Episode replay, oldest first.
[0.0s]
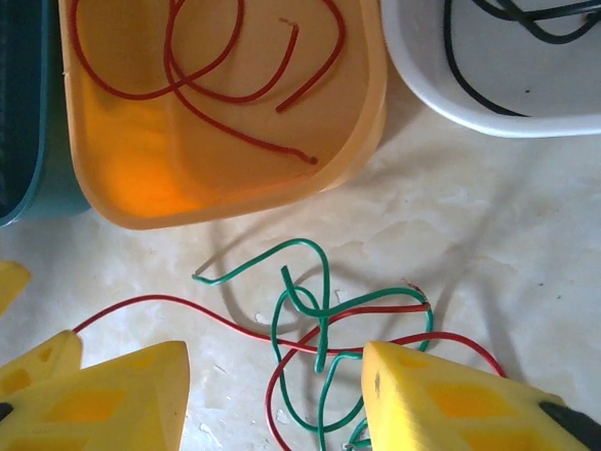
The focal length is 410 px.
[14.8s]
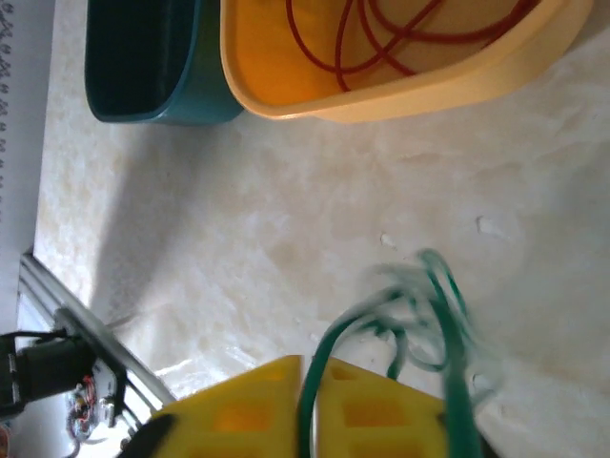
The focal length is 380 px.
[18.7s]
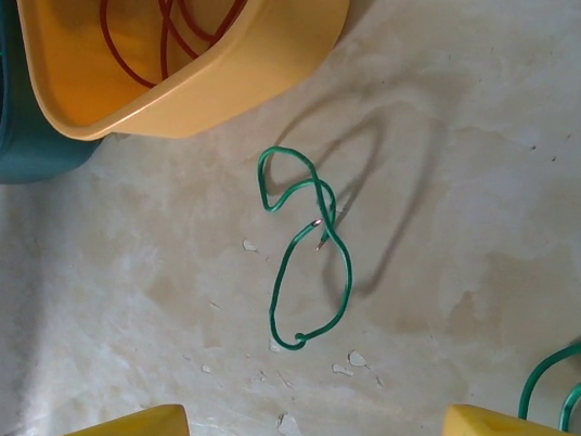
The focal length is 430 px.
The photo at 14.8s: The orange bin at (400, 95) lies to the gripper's right.
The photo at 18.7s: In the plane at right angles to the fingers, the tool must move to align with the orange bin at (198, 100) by 0.048 meters to the left and 0.057 meters up.
